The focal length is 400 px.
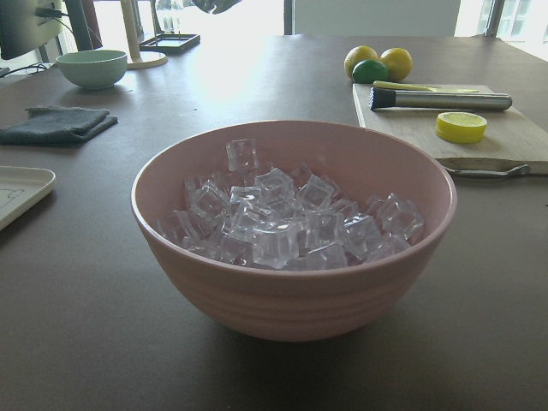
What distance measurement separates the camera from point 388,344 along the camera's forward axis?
10.09 inches

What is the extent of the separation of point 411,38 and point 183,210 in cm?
121.2

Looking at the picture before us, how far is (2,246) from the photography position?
349 mm

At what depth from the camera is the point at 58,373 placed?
24.0cm

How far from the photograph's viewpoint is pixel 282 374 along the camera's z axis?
23.9 centimetres

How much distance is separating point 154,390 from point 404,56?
0.735 metres

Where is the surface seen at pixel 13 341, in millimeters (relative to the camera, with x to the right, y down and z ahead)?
(-172, 88, 261)

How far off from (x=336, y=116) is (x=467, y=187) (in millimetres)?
262

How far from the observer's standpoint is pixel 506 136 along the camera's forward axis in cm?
50.8

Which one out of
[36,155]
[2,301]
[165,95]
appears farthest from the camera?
[165,95]

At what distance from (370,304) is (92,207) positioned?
1.035 ft

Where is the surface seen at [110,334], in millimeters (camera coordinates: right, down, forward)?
(-109, 84, 266)

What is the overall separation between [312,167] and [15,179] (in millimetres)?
334

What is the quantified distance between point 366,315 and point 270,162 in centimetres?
17.3

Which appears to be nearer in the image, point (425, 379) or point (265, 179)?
point (425, 379)

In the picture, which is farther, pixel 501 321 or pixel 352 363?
pixel 501 321

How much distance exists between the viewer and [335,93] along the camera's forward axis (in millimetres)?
742

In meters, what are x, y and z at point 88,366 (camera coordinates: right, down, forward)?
(-0.114, 0.098, 0.244)

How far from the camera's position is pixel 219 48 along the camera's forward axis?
1.135 metres

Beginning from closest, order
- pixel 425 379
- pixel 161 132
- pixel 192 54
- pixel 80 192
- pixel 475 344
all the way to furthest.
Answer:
1. pixel 425 379
2. pixel 475 344
3. pixel 80 192
4. pixel 161 132
5. pixel 192 54

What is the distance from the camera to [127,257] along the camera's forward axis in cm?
33.5

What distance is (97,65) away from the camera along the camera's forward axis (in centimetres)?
73.5

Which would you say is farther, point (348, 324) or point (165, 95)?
point (165, 95)
